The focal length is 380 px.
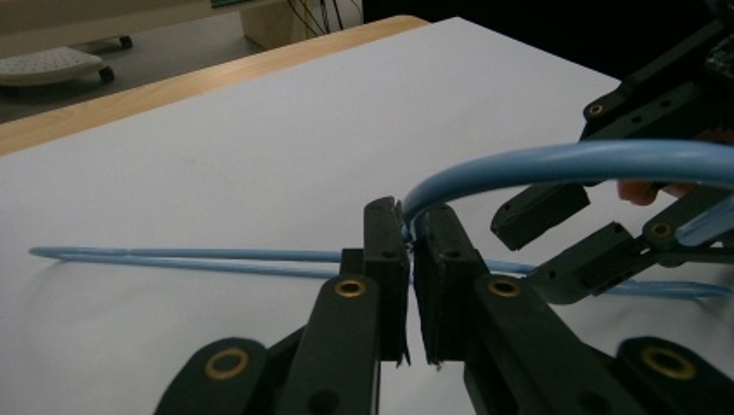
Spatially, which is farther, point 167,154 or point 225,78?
point 225,78

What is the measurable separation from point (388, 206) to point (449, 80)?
1.148 ft

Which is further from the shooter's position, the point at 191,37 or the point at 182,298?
the point at 191,37

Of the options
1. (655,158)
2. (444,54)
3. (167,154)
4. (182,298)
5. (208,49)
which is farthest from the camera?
(208,49)

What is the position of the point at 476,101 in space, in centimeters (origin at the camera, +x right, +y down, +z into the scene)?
(11.2, -11.0, 38.6)

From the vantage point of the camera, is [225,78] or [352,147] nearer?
[352,147]

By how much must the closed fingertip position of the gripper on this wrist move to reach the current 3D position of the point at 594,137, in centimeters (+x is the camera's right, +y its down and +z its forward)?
(8.6, -3.7, 4.3)

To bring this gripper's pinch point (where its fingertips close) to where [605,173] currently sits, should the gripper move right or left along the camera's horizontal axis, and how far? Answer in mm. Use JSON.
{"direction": "right", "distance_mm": 25}

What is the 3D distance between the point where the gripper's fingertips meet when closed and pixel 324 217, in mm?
154

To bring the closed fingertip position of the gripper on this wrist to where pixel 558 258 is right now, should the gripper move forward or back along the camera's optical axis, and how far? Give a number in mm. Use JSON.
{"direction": "forward", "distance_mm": 23}

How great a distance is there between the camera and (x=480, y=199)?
0.283 m

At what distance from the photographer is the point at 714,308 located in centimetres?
22.2

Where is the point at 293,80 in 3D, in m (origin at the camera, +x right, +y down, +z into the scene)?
(-0.079, -0.135, 0.398)

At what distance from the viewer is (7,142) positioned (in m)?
0.329

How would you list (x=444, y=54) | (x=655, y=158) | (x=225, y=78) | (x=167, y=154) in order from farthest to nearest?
(x=444, y=54) > (x=225, y=78) > (x=167, y=154) > (x=655, y=158)

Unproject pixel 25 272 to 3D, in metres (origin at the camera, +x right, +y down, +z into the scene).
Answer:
(-0.203, 0.038, 0.220)

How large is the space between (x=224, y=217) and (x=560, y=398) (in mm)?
245

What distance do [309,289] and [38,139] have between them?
12.04 inches

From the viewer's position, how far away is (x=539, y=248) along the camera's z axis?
25.1 centimetres

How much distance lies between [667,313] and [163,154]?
1.203 feet

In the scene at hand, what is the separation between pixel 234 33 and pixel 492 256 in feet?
6.626

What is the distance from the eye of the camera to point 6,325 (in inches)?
7.77

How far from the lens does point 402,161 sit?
30.9 cm

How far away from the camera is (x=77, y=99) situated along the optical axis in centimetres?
139.9

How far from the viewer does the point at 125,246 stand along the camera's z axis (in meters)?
0.237

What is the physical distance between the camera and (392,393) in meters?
0.183

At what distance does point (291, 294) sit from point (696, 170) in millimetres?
198
